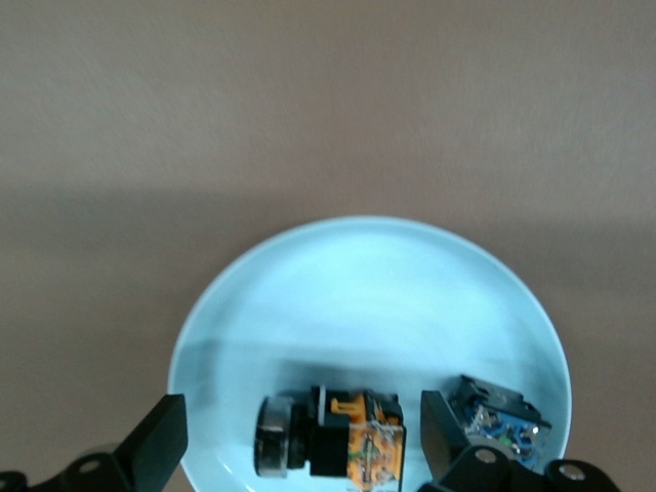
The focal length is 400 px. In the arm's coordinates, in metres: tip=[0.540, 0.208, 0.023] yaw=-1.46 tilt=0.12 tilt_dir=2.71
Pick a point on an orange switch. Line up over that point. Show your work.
Orange switch: pixel (333, 440)
Where the gripper would land: (314, 364)
Offset right in the picture ~ 0.011 m
Offset up in the picture ~ -0.021 m
Picture right, in the arm's axes = (cos(yaw), sin(yaw)) = (cos(-1.46), sin(-1.46)) = (0.111, -0.994)
Picture up, in the arm's axes = (-sin(yaw), cos(yaw)) = (0.994, 0.111)
Move = offset right * picture right + offset up * picture up = 0.011 * (0.111, -0.994) + (-0.021) * (0.994, 0.111) = (-0.020, -0.013) m
New position = tip + move = (0.540, 0.208) + (-0.020, -0.013) = (0.520, 0.195) m
Distance to move = sqrt((-0.020)**2 + (-0.013)**2) = 0.024 m
Lined up to begin with (within 0.02 m)? 0.024 >= 0.02, so no
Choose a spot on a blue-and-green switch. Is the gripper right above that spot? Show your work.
Blue-and-green switch: pixel (498, 419)
Where the gripper would land: (314, 364)
Offset right in the picture ~ 0.082 m
Offset up in the picture ~ -0.013 m
Picture right, in the arm's axes = (cos(yaw), sin(yaw)) = (cos(-1.46), sin(-1.46)) = (0.111, -0.994)
Picture up, in the arm's axes = (-sin(yaw), cos(yaw)) = (0.994, 0.111)
Move = offset right * picture right + offset up * picture up = 0.082 * (0.111, -0.994) + (-0.013) * (0.994, 0.111) = (-0.004, -0.083) m
New position = tip + move = (0.540, 0.208) + (-0.004, -0.083) = (0.536, 0.125) m
Distance to move = sqrt((-0.004)**2 + (-0.083)**2) = 0.083 m
Lined up (within 0.02 m)? 0.083 >= 0.02, so no
